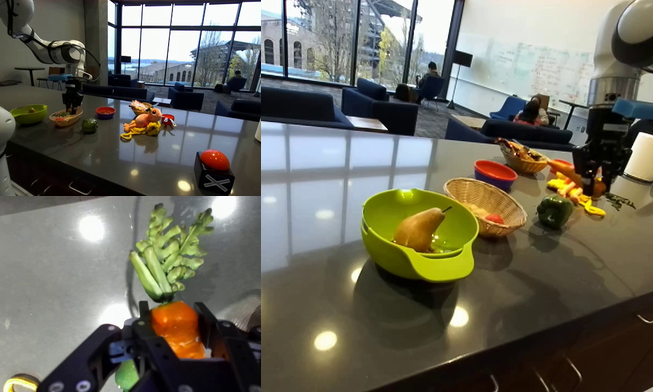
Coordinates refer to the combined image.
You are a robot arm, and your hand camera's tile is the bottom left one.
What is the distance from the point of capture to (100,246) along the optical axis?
1.004ft

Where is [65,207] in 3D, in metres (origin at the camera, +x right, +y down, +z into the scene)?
(-0.098, -0.130, 0.305)

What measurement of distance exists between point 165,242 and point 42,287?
23.8 centimetres

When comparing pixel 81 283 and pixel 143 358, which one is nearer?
pixel 143 358

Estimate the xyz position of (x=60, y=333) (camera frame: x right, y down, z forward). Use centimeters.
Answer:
(-11.3, 6.5, 33.0)

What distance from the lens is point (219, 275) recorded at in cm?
29.1

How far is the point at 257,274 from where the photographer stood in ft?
0.94

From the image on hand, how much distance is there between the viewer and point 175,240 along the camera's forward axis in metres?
0.15

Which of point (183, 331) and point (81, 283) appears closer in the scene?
point (183, 331)

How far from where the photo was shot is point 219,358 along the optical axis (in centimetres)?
10.4

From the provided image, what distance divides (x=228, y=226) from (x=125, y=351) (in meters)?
0.26

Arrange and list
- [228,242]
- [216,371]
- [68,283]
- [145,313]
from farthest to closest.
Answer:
[68,283]
[228,242]
[145,313]
[216,371]

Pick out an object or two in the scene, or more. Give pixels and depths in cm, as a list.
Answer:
- carrot (175,319): 14.2 cm

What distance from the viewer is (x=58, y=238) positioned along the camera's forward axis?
312 millimetres

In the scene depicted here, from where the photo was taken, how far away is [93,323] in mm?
321

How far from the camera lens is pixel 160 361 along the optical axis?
0.09 m

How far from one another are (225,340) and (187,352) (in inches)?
1.78

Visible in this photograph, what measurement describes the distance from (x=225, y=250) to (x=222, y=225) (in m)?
0.04
